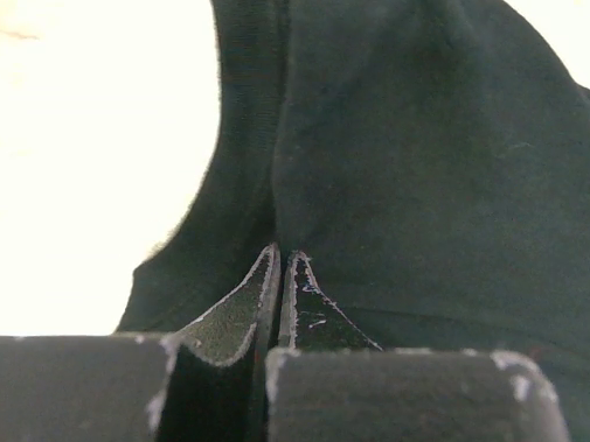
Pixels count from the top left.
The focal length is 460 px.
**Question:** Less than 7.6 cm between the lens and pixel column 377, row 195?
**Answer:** No.

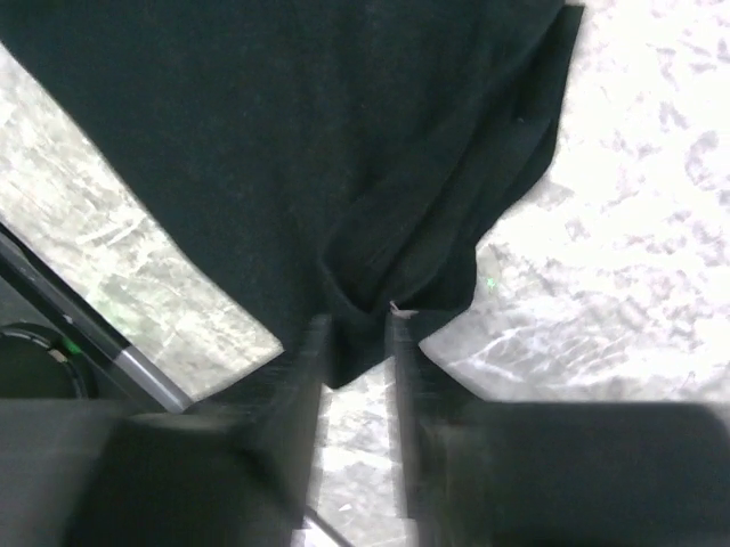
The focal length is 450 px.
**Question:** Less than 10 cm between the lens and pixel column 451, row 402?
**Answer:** Yes.

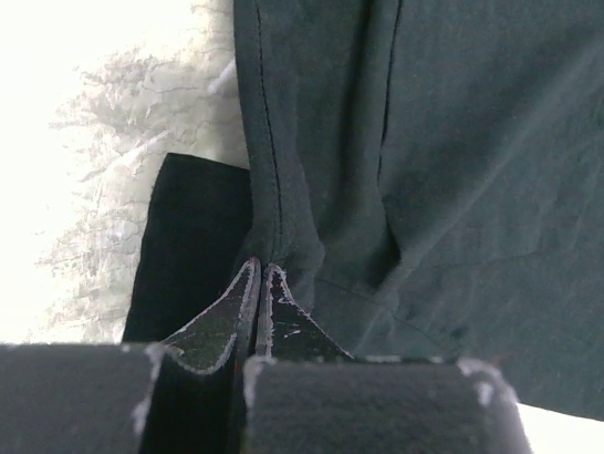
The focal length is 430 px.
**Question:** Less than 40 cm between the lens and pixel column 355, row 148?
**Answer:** Yes.

